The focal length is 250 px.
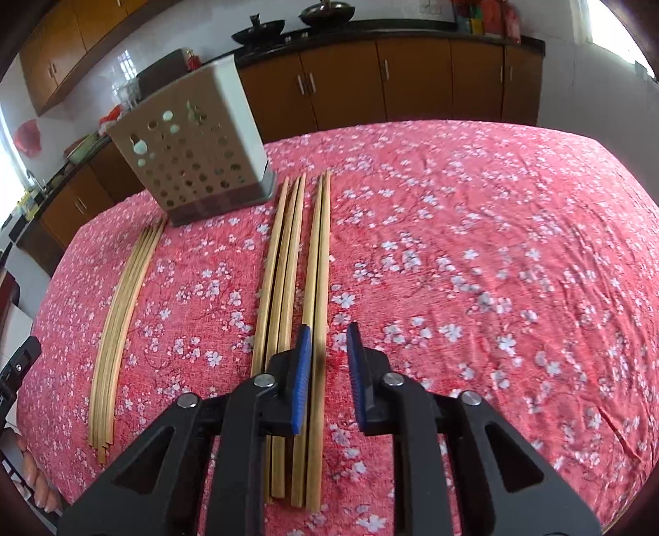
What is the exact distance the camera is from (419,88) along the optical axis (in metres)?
1.04

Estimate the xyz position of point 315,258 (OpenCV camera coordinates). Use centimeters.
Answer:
(-0.9, -0.7, 17.8)

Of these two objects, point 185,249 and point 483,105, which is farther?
point 483,105

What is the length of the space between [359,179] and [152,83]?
201.1 centimetres

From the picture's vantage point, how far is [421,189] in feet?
0.69

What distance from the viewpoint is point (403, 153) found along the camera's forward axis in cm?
25.2

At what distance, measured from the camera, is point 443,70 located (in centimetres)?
94.3

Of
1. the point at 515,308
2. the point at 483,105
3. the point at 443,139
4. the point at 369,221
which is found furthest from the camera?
the point at 483,105

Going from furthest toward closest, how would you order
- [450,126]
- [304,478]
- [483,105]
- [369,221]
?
[483,105] > [450,126] > [369,221] > [304,478]

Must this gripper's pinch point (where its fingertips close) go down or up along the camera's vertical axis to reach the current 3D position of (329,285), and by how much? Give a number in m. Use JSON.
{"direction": "up", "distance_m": 0.025}

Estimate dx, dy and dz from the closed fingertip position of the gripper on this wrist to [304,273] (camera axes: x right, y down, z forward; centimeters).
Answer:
(-1.8, -3.3, 4.7)

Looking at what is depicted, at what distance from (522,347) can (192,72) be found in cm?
28.7

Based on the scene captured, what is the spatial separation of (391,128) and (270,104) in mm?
1084

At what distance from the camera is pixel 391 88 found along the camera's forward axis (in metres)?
1.05

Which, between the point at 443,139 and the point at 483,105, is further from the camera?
the point at 483,105

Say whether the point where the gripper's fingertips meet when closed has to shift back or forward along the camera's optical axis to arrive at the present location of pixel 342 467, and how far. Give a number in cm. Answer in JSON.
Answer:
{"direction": "back", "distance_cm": 3.2}

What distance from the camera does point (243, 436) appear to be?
5.3 centimetres

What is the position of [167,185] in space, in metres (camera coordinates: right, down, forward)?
(-0.164, -0.083, 0.210)

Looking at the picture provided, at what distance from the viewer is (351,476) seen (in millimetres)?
93

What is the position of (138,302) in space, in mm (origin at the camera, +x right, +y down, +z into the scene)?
(-183, 33, 193)

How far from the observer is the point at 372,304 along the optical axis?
15.1 cm

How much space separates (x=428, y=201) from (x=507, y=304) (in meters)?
0.11

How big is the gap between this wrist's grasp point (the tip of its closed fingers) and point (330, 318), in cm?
2.2

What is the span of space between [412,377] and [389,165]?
204mm

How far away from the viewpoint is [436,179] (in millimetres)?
215

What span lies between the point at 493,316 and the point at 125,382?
272 millimetres

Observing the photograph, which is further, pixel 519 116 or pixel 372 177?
pixel 519 116
